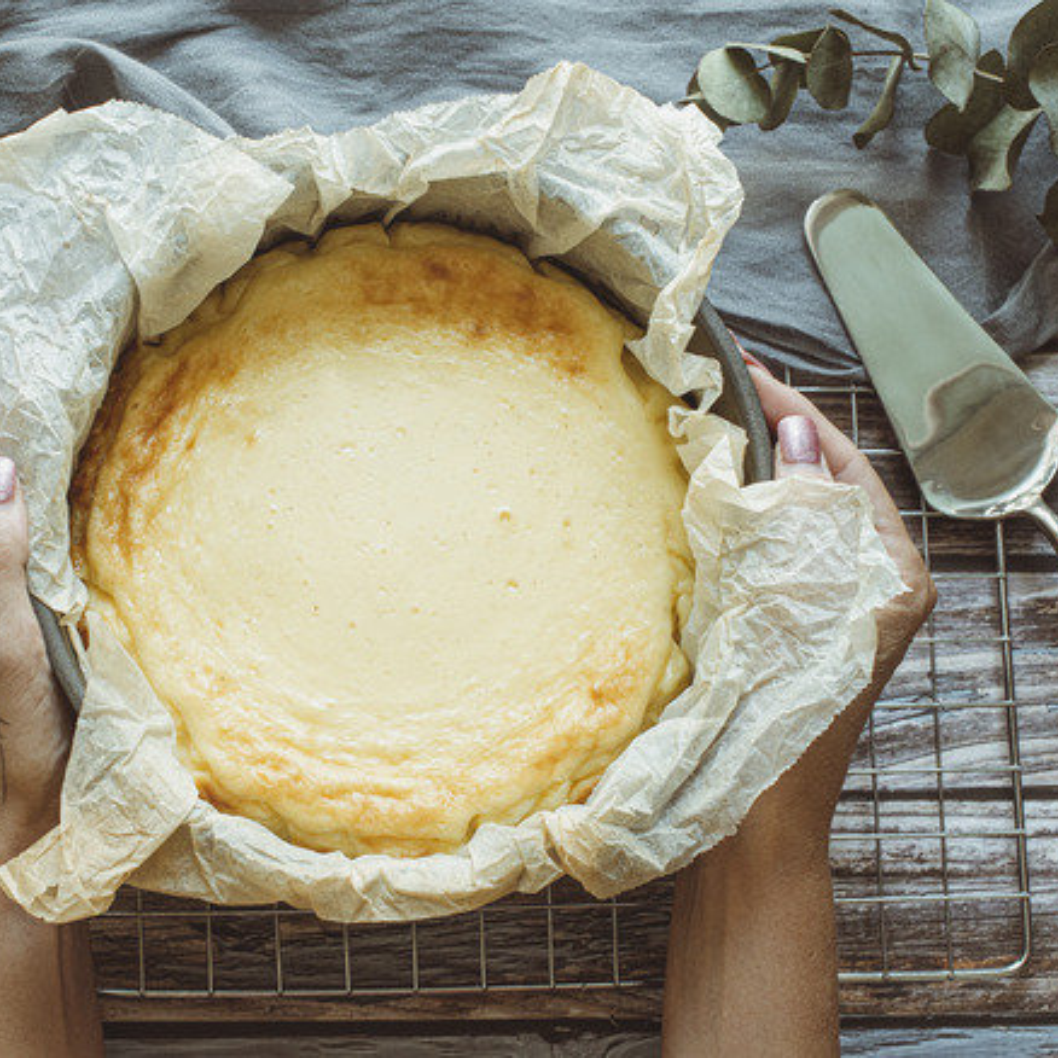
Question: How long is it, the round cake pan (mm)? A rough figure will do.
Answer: Roughly 233 mm at its longest.

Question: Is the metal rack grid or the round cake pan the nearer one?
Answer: It looks like the round cake pan is nearer.

